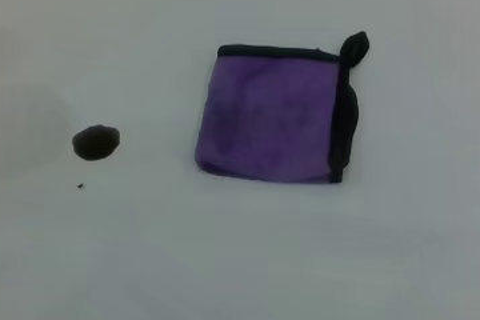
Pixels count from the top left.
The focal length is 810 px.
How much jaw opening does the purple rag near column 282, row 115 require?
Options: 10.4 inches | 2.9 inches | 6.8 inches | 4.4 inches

4.4 inches

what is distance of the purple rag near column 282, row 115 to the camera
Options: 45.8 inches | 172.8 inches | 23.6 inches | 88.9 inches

23.6 inches

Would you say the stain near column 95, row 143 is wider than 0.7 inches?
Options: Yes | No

Yes

